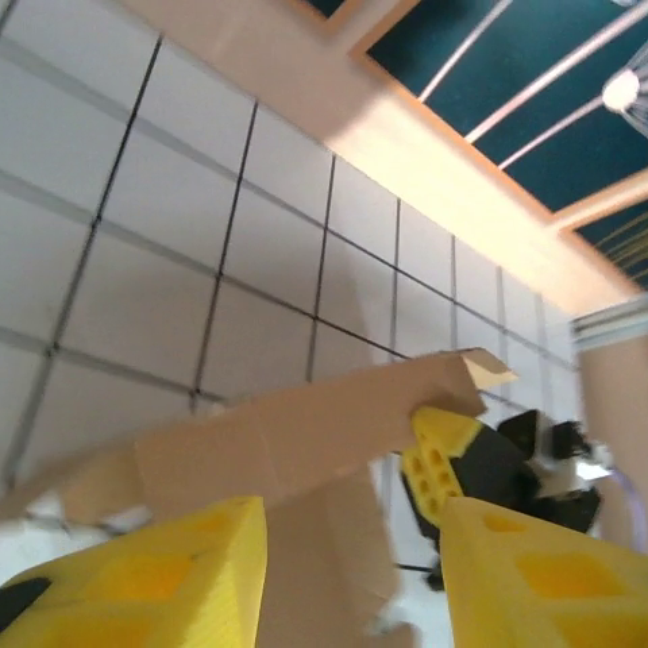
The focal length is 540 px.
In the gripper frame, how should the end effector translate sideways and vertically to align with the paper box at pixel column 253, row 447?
Left by 4.2 cm, down by 8.2 cm.
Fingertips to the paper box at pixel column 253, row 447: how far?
About 15.2 cm.
